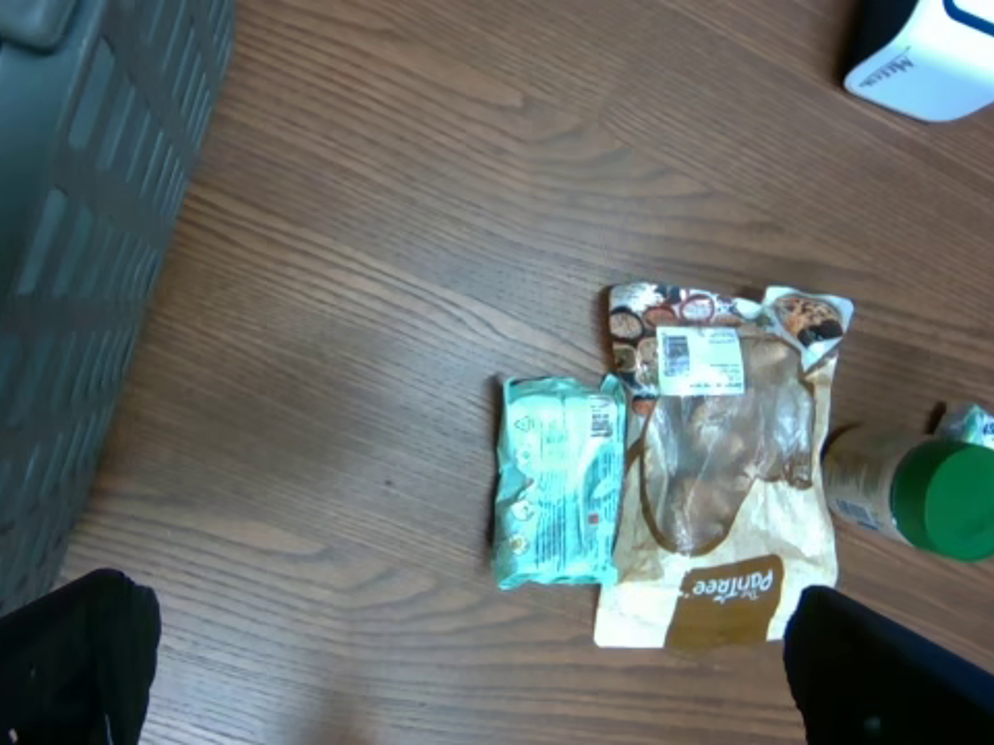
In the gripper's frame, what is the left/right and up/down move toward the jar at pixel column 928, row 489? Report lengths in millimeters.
251 right and 143 down
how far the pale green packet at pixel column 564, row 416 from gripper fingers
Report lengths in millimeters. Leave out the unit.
292
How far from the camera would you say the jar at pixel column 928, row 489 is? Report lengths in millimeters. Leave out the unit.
362
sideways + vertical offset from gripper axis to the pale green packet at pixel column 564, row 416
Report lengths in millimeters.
54 right and 117 down
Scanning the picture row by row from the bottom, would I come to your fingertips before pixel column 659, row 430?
yes
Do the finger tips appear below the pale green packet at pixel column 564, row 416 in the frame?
yes
